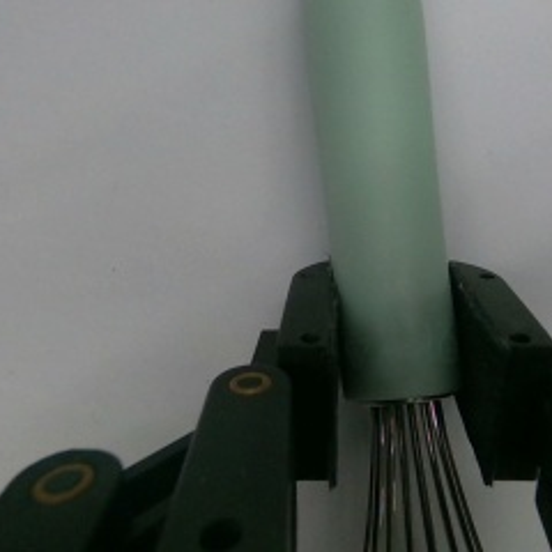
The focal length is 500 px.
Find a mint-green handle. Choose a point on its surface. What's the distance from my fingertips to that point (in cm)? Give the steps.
Where the fingertips would meet: pixel (383, 309), depth ≈ 11.4 cm
Mint-green handle: pixel (366, 33), depth ≈ 8.2 cm
Ahead = object depth - fingertip depth = 8.2 - 11.4 = -3.2 cm
Right of the fingertips ≈ -0.5 cm
Down from the fingertips ≈ -4.8 cm
Straight-line distance = sqrt(ahead^2 + right^2 + down^2) = sqrt((-3.2)^2 + (-0.5)^2 + (-4.8)^2) = 5.8 cm
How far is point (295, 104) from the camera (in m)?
0.11
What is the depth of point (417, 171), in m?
0.08
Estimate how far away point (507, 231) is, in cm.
11.3
